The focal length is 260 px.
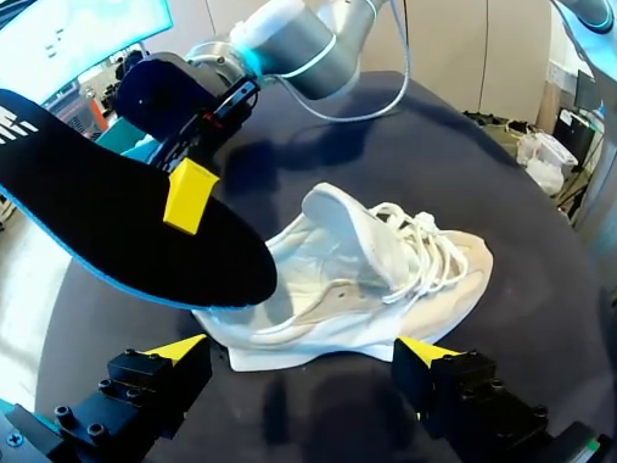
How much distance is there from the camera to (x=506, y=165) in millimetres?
383

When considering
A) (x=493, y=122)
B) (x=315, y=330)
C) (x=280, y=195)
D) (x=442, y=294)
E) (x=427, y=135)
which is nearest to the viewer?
(x=315, y=330)

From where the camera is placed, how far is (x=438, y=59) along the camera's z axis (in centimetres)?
163.4

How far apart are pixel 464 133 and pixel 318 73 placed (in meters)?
0.368

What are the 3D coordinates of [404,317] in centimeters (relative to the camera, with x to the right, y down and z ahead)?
(7.7, 6.7, 18.6)

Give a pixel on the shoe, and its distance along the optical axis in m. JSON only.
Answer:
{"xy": [366, 279], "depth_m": 0.155}

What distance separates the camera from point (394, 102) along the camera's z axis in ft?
1.851

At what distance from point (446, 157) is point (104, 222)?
0.488m

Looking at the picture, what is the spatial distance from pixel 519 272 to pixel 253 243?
1.038 feet

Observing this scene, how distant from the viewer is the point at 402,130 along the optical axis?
48.9 cm

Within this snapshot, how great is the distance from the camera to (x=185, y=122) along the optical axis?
0.174 m

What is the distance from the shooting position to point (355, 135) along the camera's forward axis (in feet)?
1.615

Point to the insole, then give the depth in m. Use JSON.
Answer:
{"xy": [100, 205], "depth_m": 0.095}

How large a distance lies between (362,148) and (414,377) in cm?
43.7

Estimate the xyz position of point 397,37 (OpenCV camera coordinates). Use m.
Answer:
(0.721, -1.573, 1.548)

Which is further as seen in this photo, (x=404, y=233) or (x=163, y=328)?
(x=163, y=328)

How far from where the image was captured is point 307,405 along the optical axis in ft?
0.643

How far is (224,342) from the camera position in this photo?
184 millimetres

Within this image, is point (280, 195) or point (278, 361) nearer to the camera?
point (278, 361)
